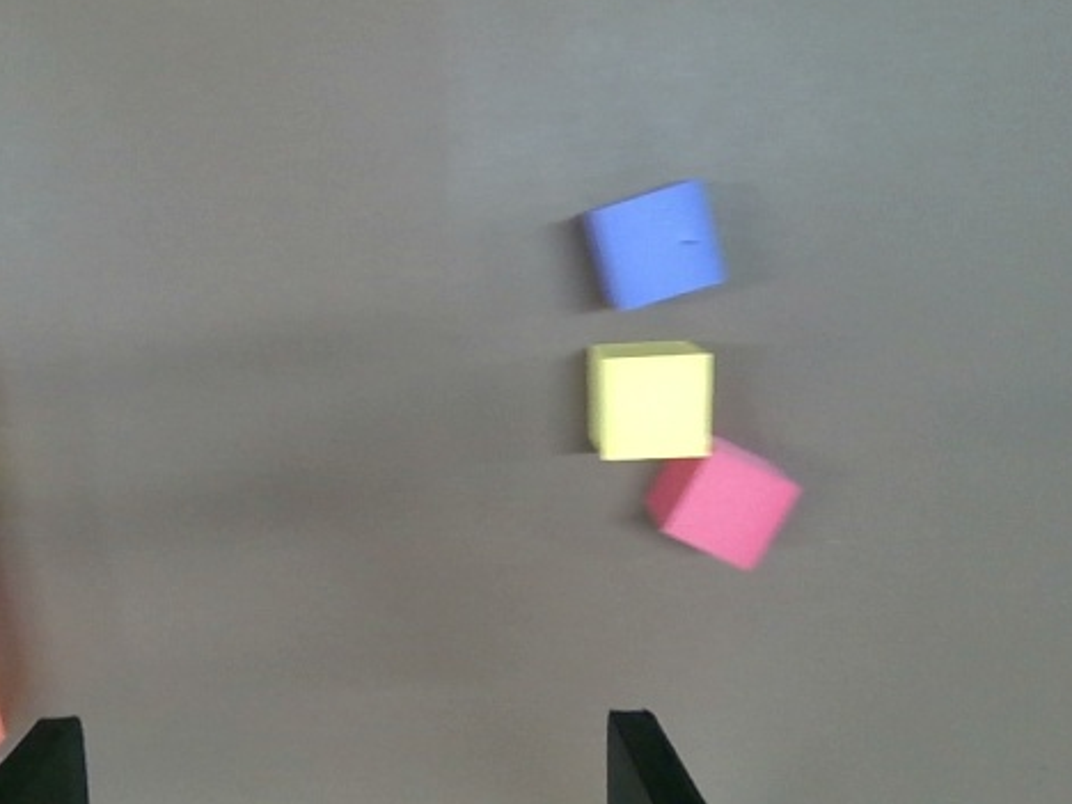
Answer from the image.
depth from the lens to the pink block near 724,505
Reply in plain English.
It's about 53.4 cm away.
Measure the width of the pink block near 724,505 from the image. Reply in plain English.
The pink block near 724,505: about 7.9 cm.
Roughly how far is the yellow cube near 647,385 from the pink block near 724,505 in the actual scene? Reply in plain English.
Straight line: 9.0 cm.
